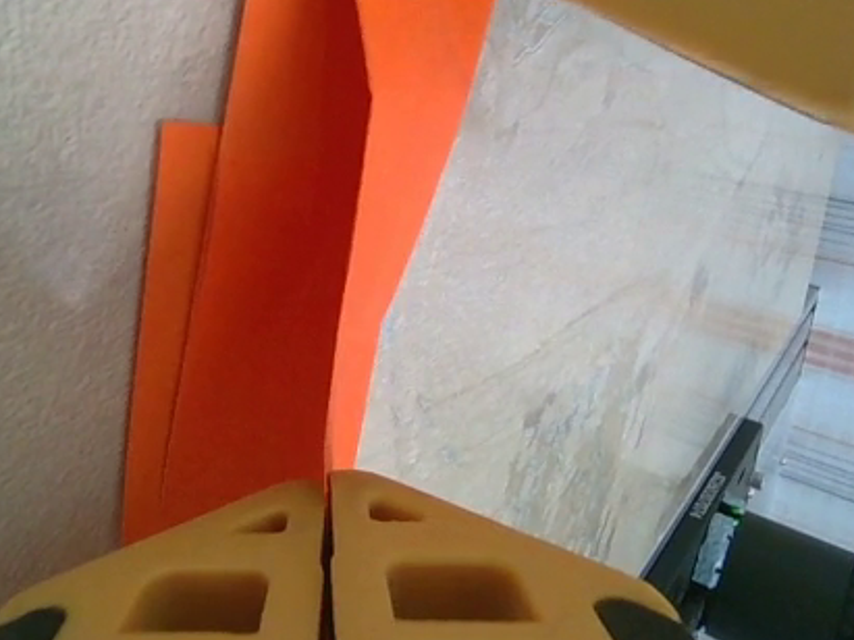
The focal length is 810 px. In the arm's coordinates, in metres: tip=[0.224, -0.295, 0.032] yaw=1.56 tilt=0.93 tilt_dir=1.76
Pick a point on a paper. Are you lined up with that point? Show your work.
Paper: pixel (304, 240)
Going straight down, the gripper lands at: (235, 465)
Error right in the image ~ 0.015 m
Error up in the image ~ 0.026 m
Image right, in the arm's axes = (cos(yaw), sin(yaw)) = (cos(1.56), sin(1.56)) = (0.011, 1.000)
Image up, in the arm's axes = (-sin(yaw), cos(yaw)) = (-1.000, 0.011)
Move = error right * image right + error up * image up = 0.015 * (0.011, 1.000) + 0.026 * (-1.000, 0.011) = (-0.026, 0.015) m
Goal = tip + move = (0.224, -0.295) + (-0.026, 0.015) = (0.198, -0.280) m
Length of the move = sqrt((-0.026)**2 + 0.015**2) = 0.030 m
Lined up (within 0.02 m)? 0.030 >= 0.02, so no
